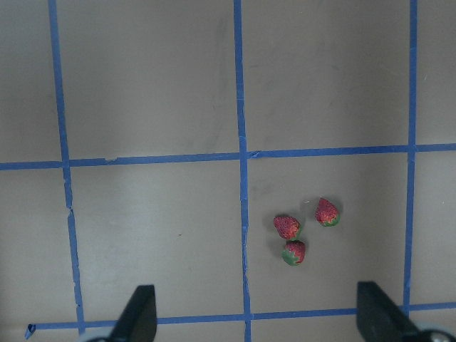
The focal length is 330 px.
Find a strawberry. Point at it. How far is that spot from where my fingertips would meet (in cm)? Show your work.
Where the fingertips would meet: pixel (254, 291), depth ≈ 16.0 cm
Strawberry: pixel (326, 213), depth ≈ 44.4 cm
Ahead = object depth − fingertip depth = 44.4 − 16.0 = 28.4 cm
Right of the fingertips ≈ 11.9 cm
Down from the fingertips ≈ -0.2 cm
Total distance = √(ahead² + right² + down²) = √(28.4² + 11.9² + (-0.2)²) = 30.8 cm
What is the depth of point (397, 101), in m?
0.45
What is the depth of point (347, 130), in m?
0.46
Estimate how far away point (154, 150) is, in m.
0.45
